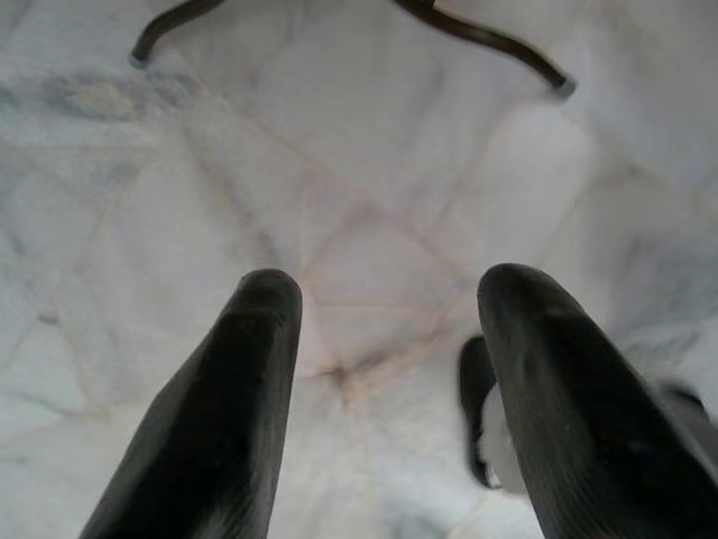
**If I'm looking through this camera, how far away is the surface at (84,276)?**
700 mm.

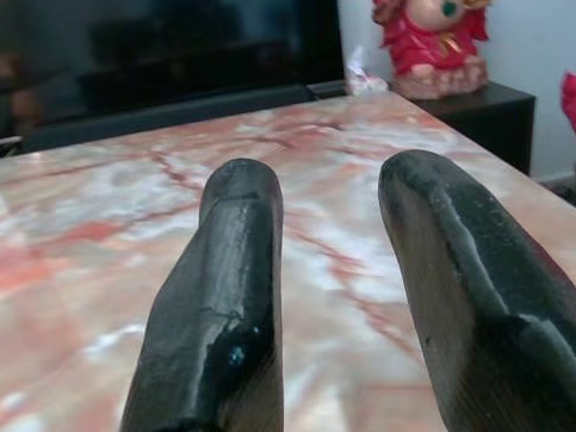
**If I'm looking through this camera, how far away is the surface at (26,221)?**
538 mm.

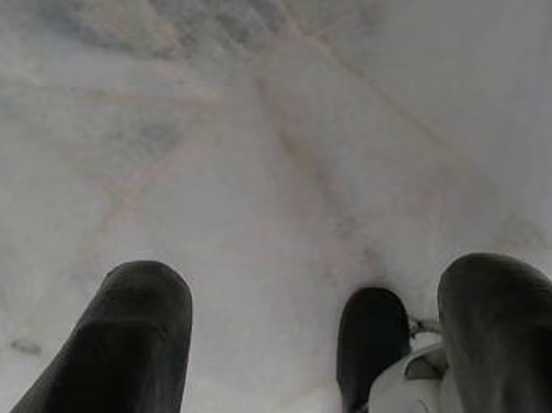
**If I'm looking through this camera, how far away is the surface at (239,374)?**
638 mm.

